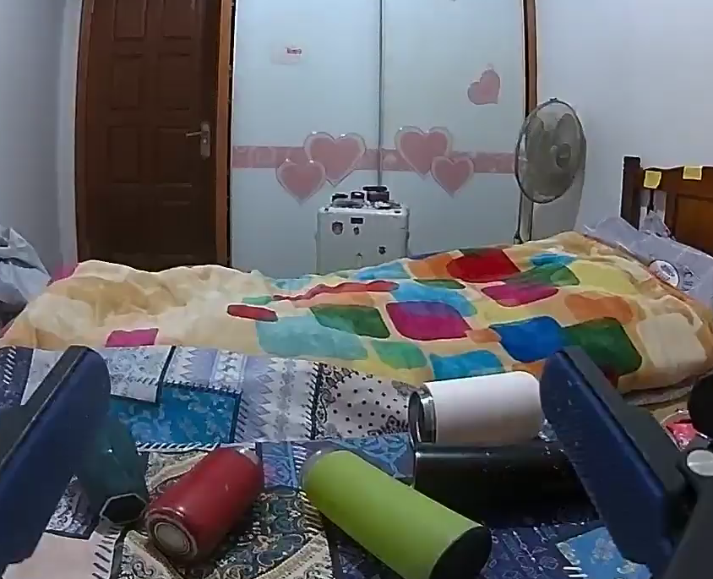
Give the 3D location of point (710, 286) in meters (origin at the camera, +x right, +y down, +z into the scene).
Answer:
(0.946, 0.033, 1.163)

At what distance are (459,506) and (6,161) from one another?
7.720 feet

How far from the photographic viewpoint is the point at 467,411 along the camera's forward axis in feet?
1.707

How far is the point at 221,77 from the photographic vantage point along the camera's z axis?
211.6 cm

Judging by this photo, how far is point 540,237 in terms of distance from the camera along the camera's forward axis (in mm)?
2489

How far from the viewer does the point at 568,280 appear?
4.060 ft

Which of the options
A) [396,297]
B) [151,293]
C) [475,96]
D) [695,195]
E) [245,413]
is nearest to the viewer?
[245,413]

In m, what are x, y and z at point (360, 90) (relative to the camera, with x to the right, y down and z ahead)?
(0.023, -0.920, 2.288)

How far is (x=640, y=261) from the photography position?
135.6 cm

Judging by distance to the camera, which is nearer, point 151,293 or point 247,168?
point 151,293

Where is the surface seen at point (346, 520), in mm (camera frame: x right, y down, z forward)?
(-6, 190, 396)

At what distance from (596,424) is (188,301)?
3.355 feet

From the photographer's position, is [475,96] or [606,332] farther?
[475,96]

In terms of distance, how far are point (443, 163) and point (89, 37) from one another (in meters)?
2.154

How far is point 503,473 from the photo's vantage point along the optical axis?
0.430 metres

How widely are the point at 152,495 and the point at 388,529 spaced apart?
9.05 inches

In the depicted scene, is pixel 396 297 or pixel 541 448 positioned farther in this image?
pixel 396 297

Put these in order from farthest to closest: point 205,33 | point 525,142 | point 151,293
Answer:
1. point 205,33
2. point 525,142
3. point 151,293

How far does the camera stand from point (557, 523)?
16.58 inches

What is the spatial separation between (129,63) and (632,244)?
2.695 metres

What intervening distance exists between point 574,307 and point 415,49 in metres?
1.671

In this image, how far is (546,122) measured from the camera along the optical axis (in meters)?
1.948

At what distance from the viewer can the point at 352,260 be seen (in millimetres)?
2082
